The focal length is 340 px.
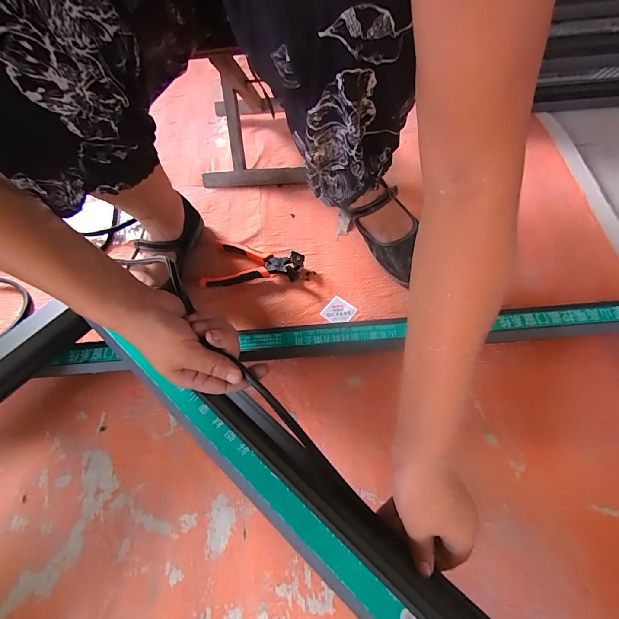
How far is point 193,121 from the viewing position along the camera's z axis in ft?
2.873

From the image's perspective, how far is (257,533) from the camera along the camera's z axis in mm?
397

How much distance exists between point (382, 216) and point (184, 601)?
557 millimetres

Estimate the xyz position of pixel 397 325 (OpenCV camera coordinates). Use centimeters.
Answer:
(11.4, 2.0, 44.3)

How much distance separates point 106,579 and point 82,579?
29mm

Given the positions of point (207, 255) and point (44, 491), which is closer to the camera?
point (44, 491)

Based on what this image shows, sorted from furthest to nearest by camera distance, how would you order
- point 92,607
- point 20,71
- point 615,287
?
point 615,287 → point 92,607 → point 20,71

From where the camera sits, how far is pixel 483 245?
0.839ft

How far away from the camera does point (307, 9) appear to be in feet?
0.614

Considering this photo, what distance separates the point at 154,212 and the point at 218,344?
0.249 m

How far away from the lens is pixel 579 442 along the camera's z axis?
1.355 ft

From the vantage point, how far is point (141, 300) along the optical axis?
0.317m

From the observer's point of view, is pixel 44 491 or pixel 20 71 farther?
pixel 44 491

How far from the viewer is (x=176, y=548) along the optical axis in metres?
0.398

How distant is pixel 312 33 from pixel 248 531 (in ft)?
1.533

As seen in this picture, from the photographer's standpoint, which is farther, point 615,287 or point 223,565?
point 615,287

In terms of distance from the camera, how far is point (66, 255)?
1.009 feet

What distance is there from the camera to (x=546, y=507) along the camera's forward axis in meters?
0.394

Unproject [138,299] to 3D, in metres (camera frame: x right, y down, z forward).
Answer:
(-0.157, -0.009, 0.317)

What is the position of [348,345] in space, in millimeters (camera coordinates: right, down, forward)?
(57, 53, 507)

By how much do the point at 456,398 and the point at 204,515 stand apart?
13.07 inches

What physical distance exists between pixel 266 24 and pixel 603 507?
21.83 inches

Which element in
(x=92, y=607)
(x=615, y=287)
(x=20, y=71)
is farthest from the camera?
(x=615, y=287)
